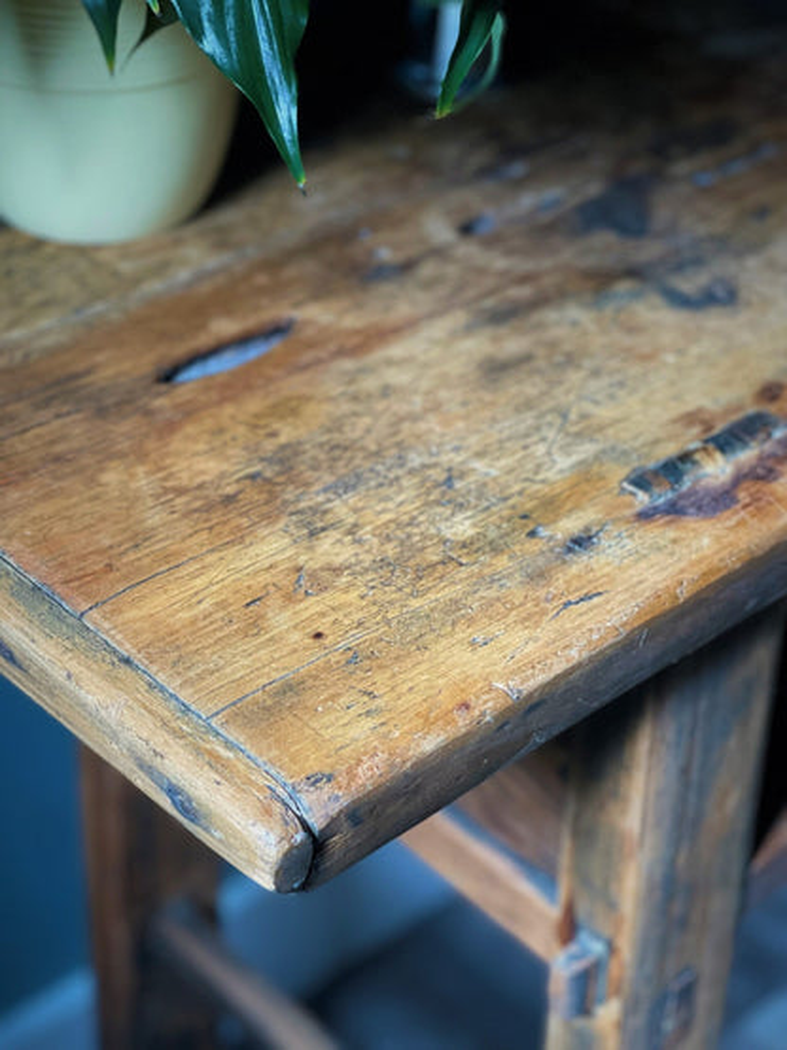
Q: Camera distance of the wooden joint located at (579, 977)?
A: 135.1 centimeters
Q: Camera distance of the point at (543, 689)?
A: 109.7 centimeters
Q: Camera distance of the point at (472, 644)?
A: 110.6 centimeters
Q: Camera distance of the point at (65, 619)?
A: 111.3 centimeters
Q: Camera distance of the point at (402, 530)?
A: 117.9 centimeters
